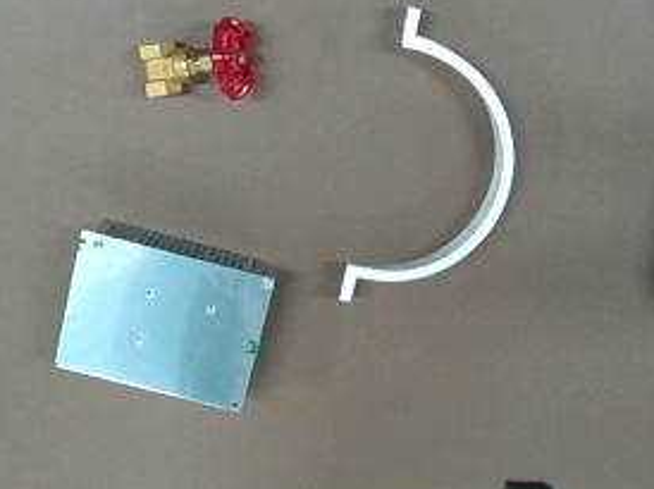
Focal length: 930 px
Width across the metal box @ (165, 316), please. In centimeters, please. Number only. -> 12.8
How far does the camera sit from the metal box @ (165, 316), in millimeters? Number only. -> 607
